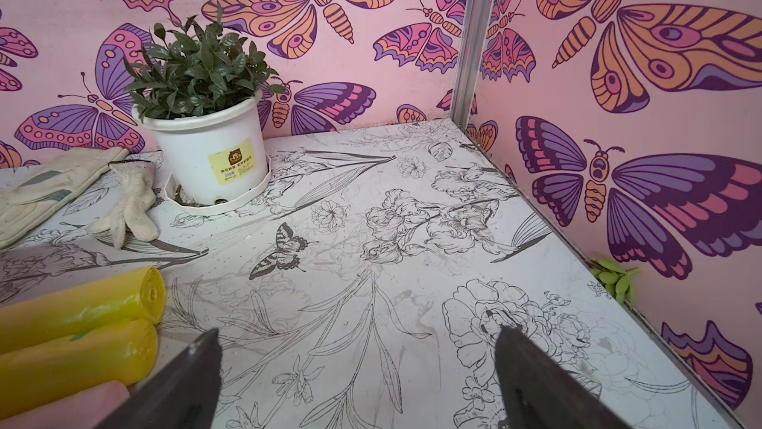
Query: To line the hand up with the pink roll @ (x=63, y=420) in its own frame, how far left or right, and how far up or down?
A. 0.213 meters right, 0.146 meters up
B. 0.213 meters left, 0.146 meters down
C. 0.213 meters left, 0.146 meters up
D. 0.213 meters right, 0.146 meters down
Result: B. 0.213 meters left, 0.146 meters down
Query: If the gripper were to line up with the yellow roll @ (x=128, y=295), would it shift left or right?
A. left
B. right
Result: A. left
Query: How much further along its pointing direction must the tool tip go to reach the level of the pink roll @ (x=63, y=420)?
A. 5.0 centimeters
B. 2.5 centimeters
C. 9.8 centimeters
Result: A. 5.0 centimeters
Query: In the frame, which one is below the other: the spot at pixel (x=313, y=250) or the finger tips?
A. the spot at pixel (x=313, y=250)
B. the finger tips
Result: B. the finger tips
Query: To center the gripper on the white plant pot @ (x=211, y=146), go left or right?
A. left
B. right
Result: A. left
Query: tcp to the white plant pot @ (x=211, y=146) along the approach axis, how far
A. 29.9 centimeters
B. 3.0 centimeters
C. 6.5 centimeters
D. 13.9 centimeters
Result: A. 29.9 centimeters
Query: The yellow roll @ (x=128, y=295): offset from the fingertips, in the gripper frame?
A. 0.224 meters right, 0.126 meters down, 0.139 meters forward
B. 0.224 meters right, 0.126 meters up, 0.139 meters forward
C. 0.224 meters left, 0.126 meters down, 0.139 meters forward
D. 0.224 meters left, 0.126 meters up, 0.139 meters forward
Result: C. 0.224 meters left, 0.126 meters down, 0.139 meters forward
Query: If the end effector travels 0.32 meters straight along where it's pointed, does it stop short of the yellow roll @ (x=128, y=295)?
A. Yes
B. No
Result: B. No
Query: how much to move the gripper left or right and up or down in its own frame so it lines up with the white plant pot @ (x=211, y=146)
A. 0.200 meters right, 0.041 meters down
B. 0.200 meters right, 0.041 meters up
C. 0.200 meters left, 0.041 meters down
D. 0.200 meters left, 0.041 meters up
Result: C. 0.200 meters left, 0.041 meters down
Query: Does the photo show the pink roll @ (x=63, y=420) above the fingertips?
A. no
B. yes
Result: A. no
